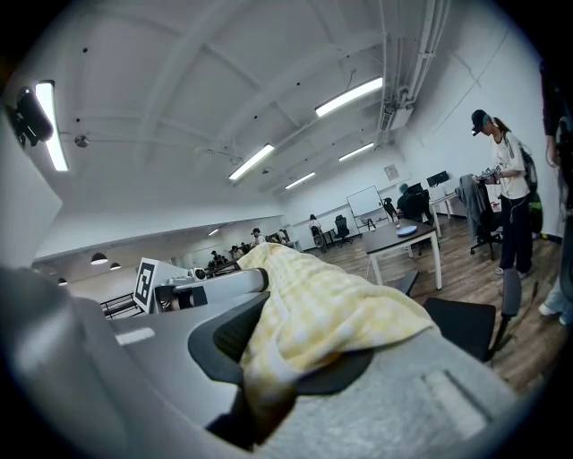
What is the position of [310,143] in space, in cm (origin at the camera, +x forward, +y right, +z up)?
(347.9, 75.5, 234.0)

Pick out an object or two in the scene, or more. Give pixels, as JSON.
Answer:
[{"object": "cloth", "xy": [332, 300]}]

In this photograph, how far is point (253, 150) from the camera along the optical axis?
10.530ft

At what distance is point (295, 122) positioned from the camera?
2648mm

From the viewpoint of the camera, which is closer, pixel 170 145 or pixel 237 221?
pixel 170 145

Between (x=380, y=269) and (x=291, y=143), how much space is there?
3511mm

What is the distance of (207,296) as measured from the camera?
0.356 feet

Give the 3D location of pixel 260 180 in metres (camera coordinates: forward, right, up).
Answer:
(4.629, -0.811, 1.605)

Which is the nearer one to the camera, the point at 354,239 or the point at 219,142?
the point at 219,142

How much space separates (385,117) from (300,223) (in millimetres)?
4506

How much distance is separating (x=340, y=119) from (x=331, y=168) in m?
2.165

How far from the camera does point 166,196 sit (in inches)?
98.54

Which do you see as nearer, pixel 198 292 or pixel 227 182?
pixel 198 292

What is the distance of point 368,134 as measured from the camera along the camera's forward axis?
334.9cm

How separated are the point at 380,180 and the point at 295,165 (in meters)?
3.111

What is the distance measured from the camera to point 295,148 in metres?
3.492

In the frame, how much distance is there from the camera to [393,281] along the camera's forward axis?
1595mm

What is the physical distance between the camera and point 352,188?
4.568 metres
